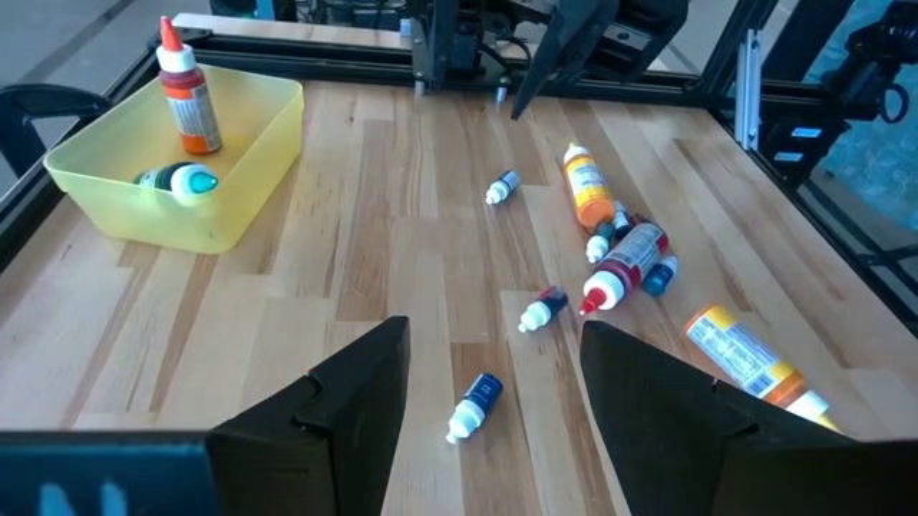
- Please tell me how far I should go up or down in the gripper frame to center on the red-orange bottle near 180,76.
A: 7 centimeters up
B: 7 centimeters down
- A: 7 centimeters up
- Distance from the jaw tips to the yellow tray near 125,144 along the approach axis?
A: 30 centimeters
B: 9 centimeters
C: 20 centimeters
D: 13 centimeters
- A: 30 centimeters
- Left of the end effector or right of it, where's the yellow tray?
A: left
B: right
- A: left
- am i left of the orange-labelled bottle near 594,205
A: No
B: Yes
- B: Yes
